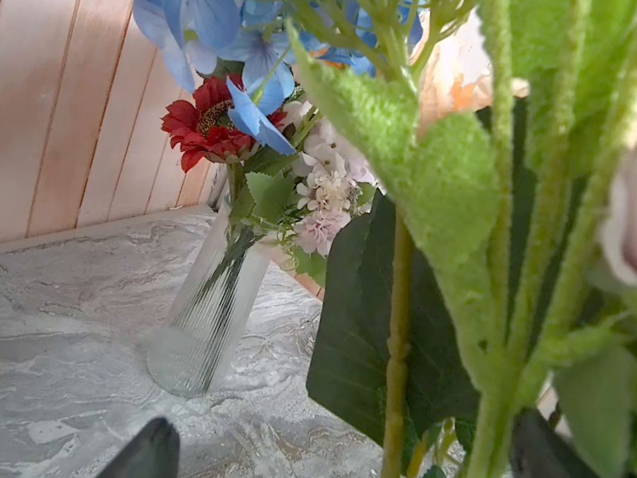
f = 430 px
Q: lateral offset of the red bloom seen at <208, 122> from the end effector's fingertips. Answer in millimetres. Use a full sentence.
Measured left/right from the fingertips, the red bloom seen at <208, 122> sits 99mm left.

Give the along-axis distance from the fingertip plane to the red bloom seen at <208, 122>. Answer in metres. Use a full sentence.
In the gripper's forward direction, the gap from the tips to the red bloom seen at <208, 122> measures 0.262m.

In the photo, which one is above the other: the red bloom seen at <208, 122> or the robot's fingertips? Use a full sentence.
In the photo, the red bloom seen at <208, 122> is above the robot's fingertips.

